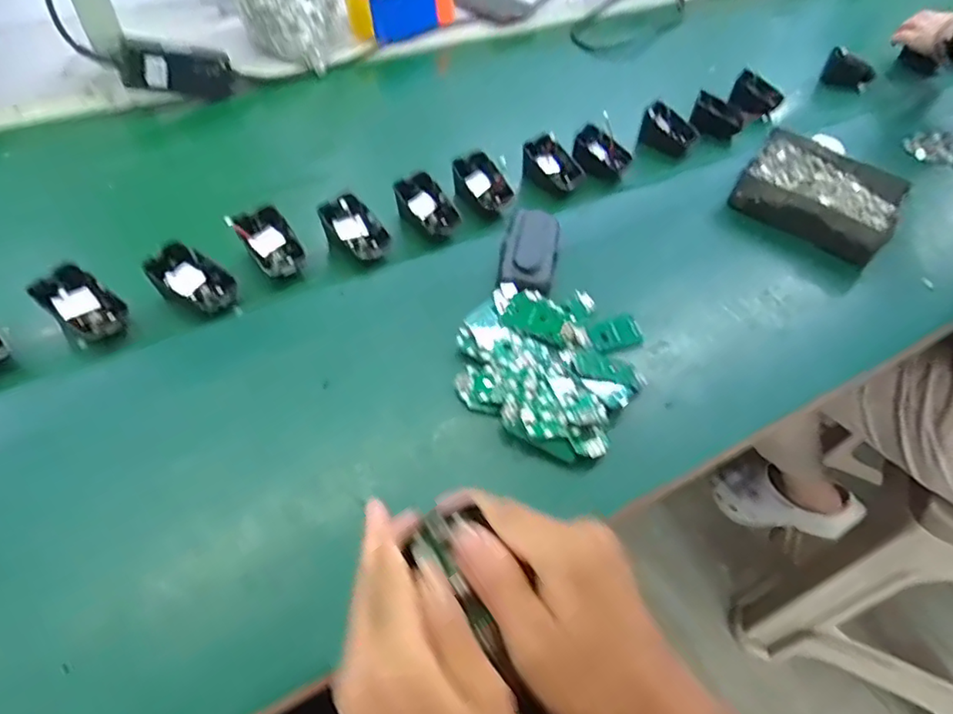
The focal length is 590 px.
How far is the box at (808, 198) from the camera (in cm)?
64.4
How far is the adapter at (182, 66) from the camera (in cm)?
69.4
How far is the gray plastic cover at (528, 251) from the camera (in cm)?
55.7
